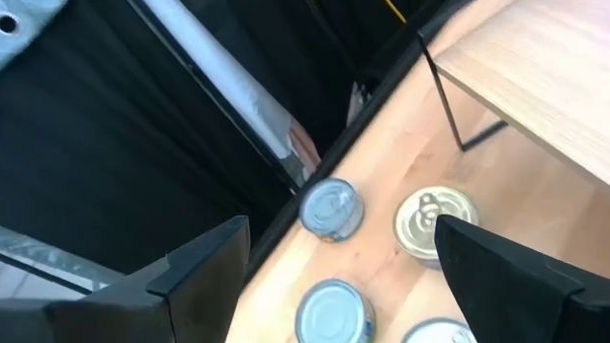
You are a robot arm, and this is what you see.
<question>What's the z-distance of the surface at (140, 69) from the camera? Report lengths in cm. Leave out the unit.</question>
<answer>105.1</answer>
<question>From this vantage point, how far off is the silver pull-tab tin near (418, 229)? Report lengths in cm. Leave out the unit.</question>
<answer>33.8</answer>
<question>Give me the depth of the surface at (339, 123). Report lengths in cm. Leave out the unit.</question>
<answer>171.4</answer>
